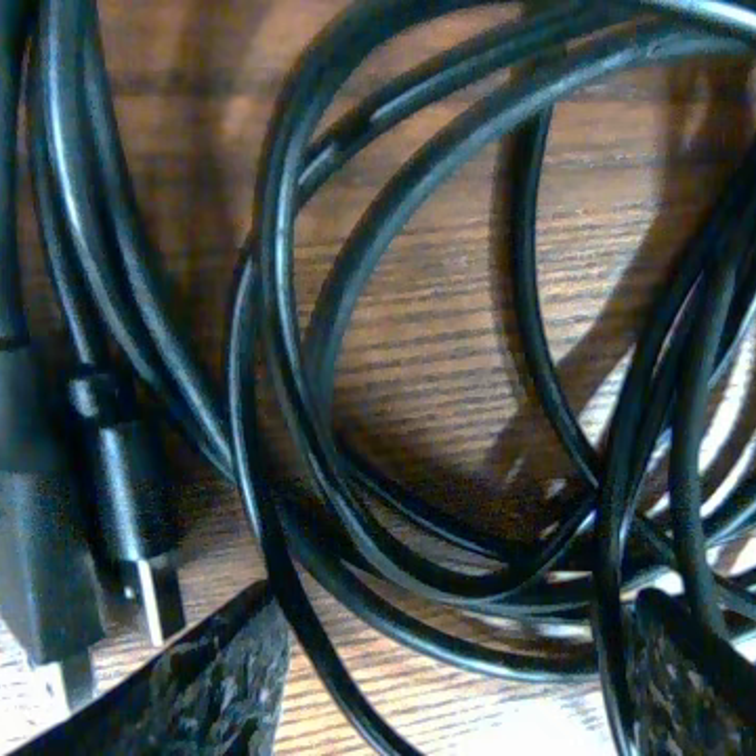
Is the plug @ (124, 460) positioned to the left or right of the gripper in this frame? left
